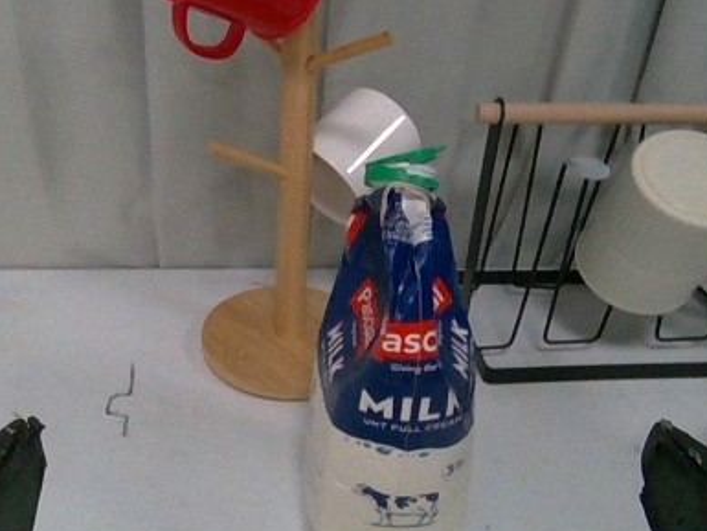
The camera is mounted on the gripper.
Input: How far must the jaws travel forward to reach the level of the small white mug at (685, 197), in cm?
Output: 30.4 cm
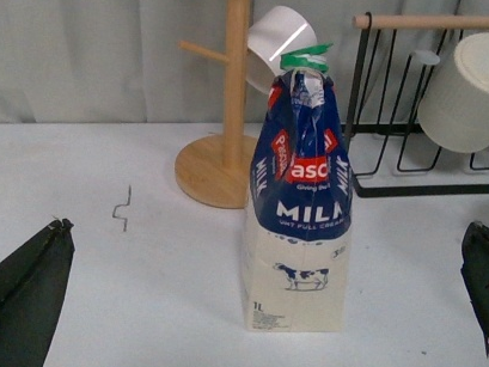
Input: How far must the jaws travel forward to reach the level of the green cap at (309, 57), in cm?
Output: 20.0 cm
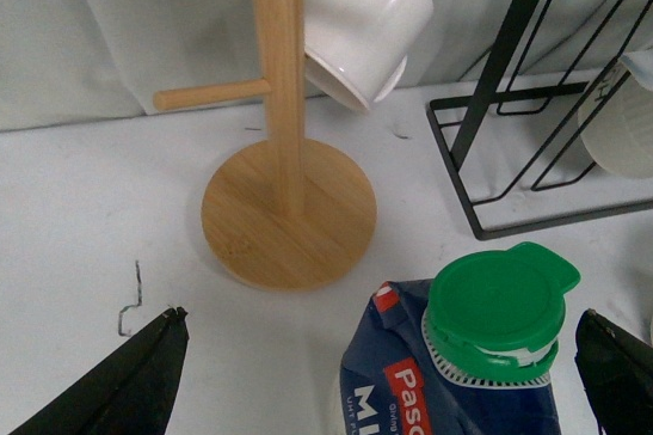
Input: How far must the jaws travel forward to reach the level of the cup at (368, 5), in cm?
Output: 17.5 cm
